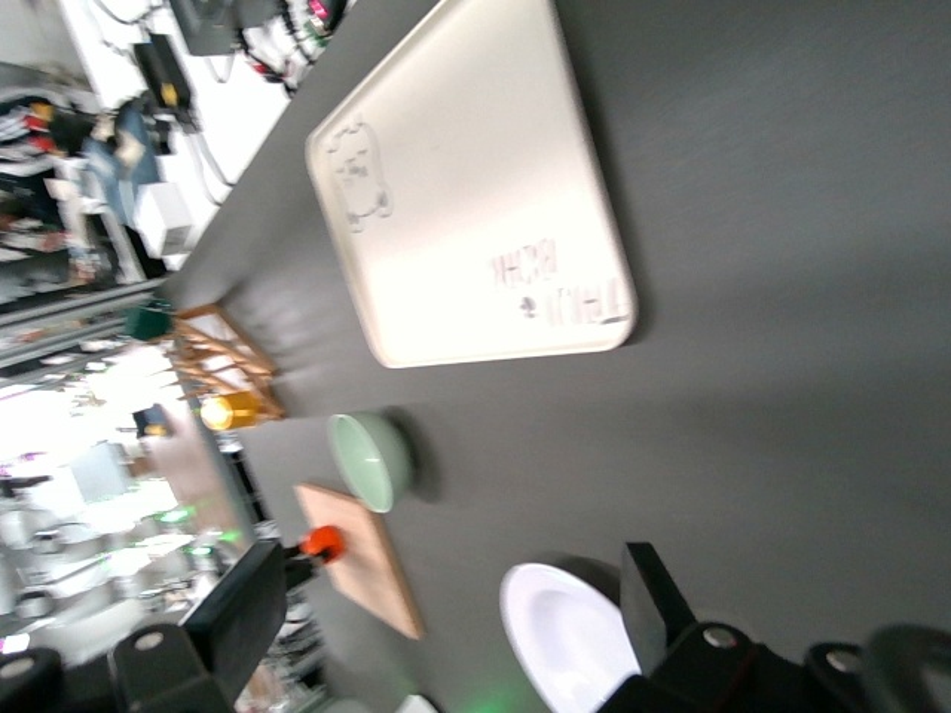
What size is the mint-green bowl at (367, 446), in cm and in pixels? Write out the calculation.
Actual size ~ 11.3 cm
Edges: (352, 414), (394, 499)
Size in pixels = sqrt((394 - 352)**2 + (499 - 414)**2) = 95 px
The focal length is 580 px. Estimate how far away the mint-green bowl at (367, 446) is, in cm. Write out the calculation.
Distance from the camera = focal length * actual size / size in pixels = 580 * 11.3 / 95 = 69.0 cm
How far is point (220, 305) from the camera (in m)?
1.169
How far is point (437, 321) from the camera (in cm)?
55.8
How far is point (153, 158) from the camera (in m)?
1.180
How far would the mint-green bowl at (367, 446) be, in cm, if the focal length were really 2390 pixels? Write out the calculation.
Distance from the camera = focal length * actual size / size in pixels = 2390 * 11.3 / 95 = 284.3 cm
